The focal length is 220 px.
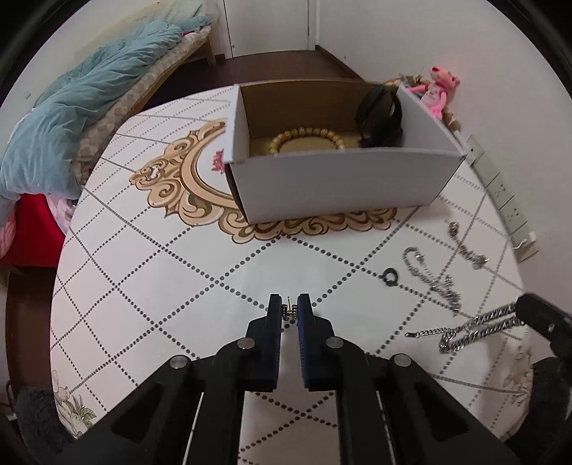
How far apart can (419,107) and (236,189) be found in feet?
0.625

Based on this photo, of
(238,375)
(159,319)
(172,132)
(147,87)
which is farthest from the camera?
(147,87)

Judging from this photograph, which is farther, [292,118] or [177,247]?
[292,118]

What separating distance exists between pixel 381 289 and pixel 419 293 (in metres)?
0.034

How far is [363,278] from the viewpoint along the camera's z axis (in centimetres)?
15.6

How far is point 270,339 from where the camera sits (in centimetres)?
8.4

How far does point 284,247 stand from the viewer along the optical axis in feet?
0.555

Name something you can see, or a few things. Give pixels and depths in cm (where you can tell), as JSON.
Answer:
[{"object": "black band", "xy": [379, 118]}, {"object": "small gold earring", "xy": [289, 312], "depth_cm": 14.4}, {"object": "wooden bead bracelet", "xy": [307, 138]}, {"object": "small black ring", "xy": [390, 277]}, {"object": "white cardboard box", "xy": [340, 182], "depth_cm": 14.3}, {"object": "blue quilt", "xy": [72, 107]}]

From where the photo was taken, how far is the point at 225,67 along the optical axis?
1466mm

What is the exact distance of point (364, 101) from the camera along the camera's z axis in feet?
0.586

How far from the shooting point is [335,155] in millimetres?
119

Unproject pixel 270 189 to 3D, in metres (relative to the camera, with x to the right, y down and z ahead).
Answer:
(-0.011, -0.035, 0.141)

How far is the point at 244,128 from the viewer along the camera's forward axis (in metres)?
0.180

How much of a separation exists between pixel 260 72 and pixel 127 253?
5.831 ft

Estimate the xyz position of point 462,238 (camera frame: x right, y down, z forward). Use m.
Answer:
(0.175, -0.005, 0.168)

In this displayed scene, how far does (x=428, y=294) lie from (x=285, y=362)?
0.403 ft

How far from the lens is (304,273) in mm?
160

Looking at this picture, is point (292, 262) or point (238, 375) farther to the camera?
point (292, 262)
